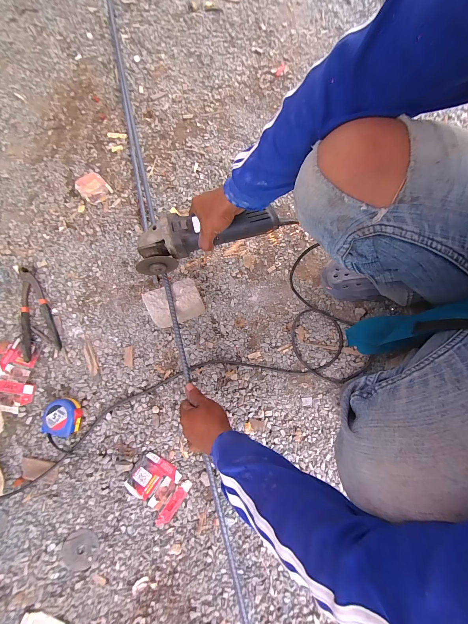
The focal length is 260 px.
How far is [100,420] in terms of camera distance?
0.54 m

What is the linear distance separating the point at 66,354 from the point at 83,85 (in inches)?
29.68

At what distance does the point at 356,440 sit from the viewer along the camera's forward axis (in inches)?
8.41

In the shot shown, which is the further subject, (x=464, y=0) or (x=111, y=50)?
(x=111, y=50)

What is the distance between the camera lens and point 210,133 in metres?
0.69

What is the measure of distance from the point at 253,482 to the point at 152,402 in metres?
0.33

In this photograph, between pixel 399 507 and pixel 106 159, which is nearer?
pixel 399 507

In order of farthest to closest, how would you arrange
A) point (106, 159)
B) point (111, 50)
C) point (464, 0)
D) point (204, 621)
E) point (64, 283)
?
point (111, 50), point (106, 159), point (64, 283), point (204, 621), point (464, 0)

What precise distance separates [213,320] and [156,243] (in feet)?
0.70

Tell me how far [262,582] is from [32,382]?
1.955 ft

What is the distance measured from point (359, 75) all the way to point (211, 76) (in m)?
0.71

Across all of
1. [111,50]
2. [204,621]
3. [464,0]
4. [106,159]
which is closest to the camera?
[464,0]

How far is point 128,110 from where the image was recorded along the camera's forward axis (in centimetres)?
71.0

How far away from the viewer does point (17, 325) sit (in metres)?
0.58

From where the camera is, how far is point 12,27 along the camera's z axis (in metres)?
0.76

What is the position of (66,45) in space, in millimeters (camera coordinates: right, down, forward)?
(-487, -779, 750)

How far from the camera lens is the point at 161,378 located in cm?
55.8

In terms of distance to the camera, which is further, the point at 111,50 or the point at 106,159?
the point at 111,50

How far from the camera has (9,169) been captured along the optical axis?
0.67 meters

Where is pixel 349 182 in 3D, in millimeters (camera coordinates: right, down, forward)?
(104, -117, 232)

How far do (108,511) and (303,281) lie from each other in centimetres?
61.9

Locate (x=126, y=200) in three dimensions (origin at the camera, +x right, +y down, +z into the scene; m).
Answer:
(-0.276, -0.285, 0.657)

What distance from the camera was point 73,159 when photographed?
0.68 metres
